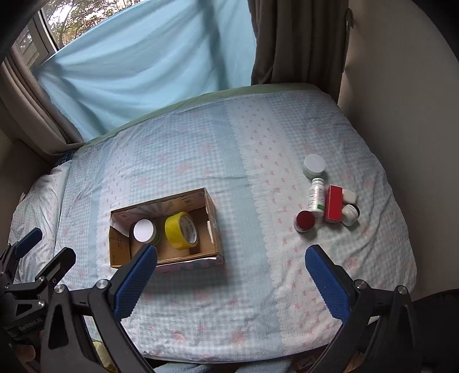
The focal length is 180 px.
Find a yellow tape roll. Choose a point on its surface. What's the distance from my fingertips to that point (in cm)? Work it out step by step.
Where the fingertips would meet: at (230, 244), depth ≈ 12.9 cm
Yellow tape roll: at (182, 231), depth ≈ 43.1 cm
Forward = object depth - fingertip depth = 43.1 - 12.9 = 30.2 cm
Right of the fingertips ≈ -12.1 cm
Down from the fingertips ≈ 5.3 cm
Distance = √(forward² + right² + down²) = √(30.2² + (-12.1)² + 5.3²) = 33.0 cm
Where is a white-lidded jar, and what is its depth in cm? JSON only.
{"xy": [143, 230], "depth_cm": 45.7}
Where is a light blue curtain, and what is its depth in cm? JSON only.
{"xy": [143, 66], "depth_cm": 68.3}
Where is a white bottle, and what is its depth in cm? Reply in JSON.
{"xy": [316, 196], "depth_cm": 44.0}
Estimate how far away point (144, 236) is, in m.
0.45
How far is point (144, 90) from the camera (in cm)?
82.5
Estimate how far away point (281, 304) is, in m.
0.37
